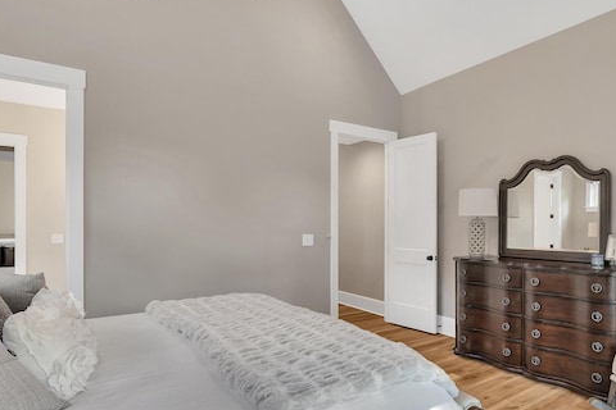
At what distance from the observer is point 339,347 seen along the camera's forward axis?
55.7 inches

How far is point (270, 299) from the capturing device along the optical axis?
7.76ft

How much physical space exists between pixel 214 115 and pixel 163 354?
2369 millimetres

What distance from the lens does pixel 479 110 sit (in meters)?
3.81

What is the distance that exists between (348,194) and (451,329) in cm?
255

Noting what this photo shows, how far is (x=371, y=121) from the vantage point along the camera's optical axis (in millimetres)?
4398

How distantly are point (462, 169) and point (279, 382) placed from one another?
3.44 meters

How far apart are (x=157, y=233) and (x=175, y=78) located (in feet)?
4.18

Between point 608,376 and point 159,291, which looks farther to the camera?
point 159,291

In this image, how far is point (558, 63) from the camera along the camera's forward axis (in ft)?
10.4

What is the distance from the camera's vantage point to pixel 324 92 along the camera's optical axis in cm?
406

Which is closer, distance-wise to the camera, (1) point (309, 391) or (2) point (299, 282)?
(1) point (309, 391)

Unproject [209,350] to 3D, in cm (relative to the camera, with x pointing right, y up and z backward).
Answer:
(-36, -55, -147)

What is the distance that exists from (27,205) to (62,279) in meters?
0.94

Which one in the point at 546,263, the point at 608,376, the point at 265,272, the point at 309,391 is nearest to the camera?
the point at 309,391

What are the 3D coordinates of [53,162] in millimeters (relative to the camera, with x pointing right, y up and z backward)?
(-2990, 496, -4909)

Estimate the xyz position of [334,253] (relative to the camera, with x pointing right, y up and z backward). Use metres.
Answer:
(0.29, -0.51, -4.02)

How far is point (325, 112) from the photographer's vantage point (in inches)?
160

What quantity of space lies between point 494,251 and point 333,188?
174cm

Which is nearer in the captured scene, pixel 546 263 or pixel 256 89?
pixel 546 263

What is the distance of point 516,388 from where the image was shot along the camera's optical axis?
8.71ft

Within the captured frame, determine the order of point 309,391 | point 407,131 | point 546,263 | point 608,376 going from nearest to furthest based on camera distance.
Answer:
point 309,391 → point 608,376 → point 546,263 → point 407,131

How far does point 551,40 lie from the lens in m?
3.23
